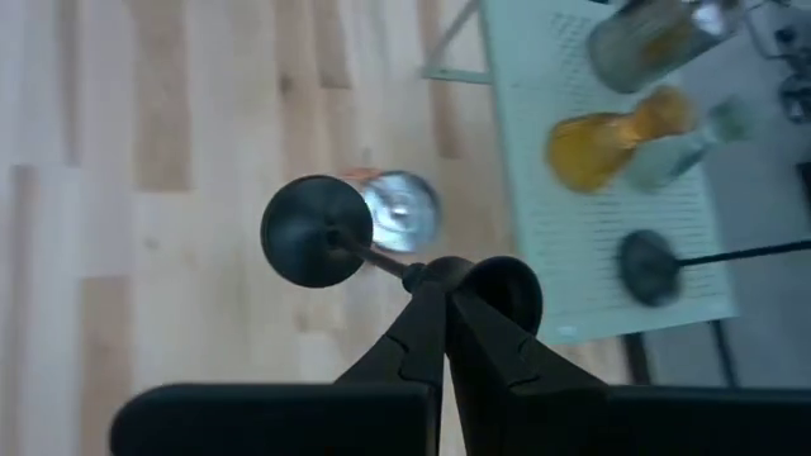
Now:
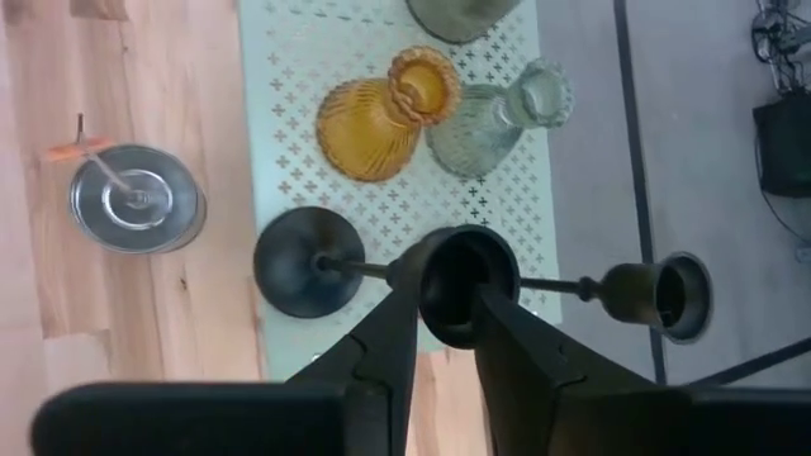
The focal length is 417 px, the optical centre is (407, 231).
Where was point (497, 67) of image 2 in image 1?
hidden
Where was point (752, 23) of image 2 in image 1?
[780, 87]
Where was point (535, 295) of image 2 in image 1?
[710, 290]
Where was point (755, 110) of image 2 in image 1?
[798, 166]
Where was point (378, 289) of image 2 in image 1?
[597, 277]
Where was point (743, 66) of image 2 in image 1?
[778, 126]
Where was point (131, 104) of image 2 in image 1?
[354, 149]
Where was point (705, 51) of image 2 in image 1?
hidden
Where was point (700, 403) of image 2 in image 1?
on the gripper
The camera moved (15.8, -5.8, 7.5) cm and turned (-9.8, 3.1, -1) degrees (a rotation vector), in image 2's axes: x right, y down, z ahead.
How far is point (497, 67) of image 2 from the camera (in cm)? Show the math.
Same point in image 1: hidden, so can't triangulate
Depth ≈ 32.1 cm
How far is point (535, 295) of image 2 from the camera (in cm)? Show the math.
Same point in image 1: (710, 290)
Lens distortion: small
With the camera's turn undone = (710, 290) rotated by (9.8, -3.1, 1) degrees = (674, 222)
Parallax in x = 674 - 535 = 139 px
Pixels from centre = 674 - 407 = 267 px
Depth = (focal length × move right - pixels from centre × move ahead) / parallax = (417 × 15.8 - 267 × 7.5) / 139 = (6588.6 - 2002.5) / 139 = 4586.1 / 139 = 33.0 cm
